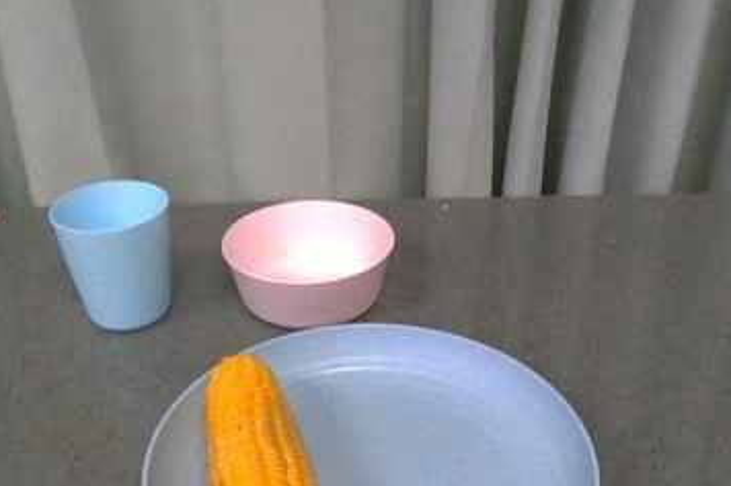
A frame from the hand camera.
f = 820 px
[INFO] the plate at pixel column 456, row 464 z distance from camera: 42.6 cm
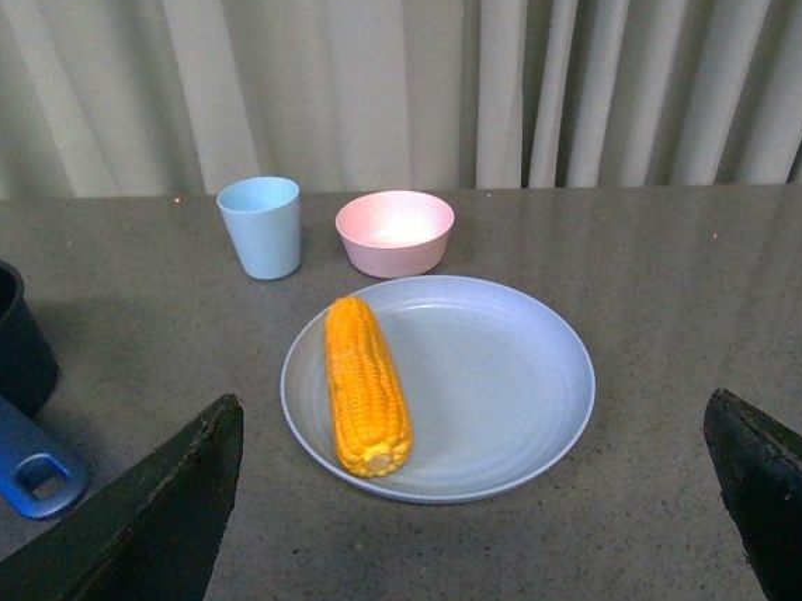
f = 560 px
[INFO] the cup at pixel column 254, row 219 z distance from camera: 49.6 cm
